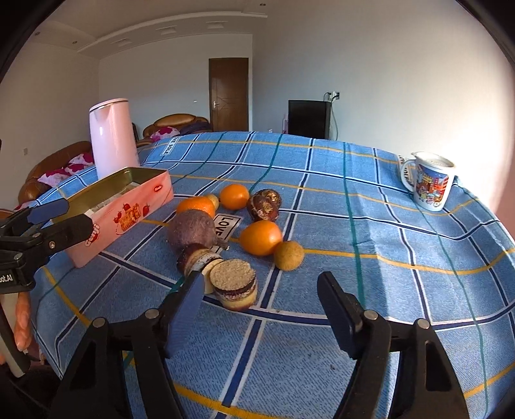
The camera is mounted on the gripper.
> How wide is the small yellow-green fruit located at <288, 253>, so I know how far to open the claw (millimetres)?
About 27 millimetres.
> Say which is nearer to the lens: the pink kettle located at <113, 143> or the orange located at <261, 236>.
That's the orange.
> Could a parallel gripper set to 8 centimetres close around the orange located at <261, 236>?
Yes.
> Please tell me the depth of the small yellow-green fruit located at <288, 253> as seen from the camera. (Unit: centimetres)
16.8 centimetres.
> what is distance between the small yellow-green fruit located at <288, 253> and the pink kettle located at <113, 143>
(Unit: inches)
approx 19.8 inches
